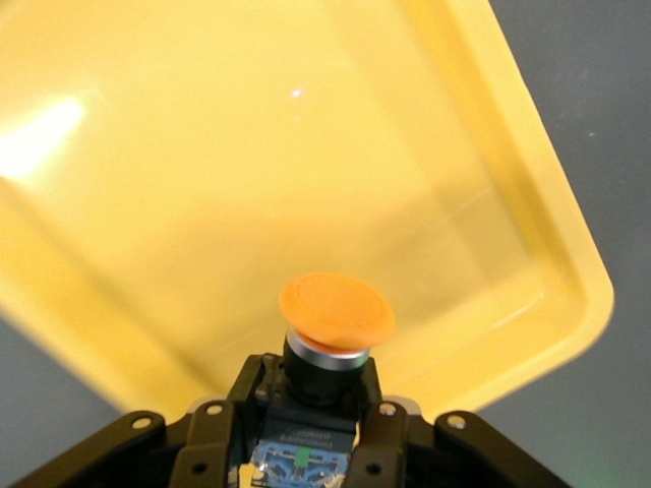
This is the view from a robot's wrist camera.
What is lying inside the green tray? The tray is yellow, not green, and nothing appears to be lying in it.
The spot at 591,122 — depth? Answer in mm. 205
The spot at 367,461 or the yellow-capped button located at 336,311, which one's closer? spot at 367,461
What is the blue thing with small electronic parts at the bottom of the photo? It is a circuit board.
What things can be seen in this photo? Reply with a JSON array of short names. ["tray", "gripper", "round orange cap", "circuit board", "grey surface"]
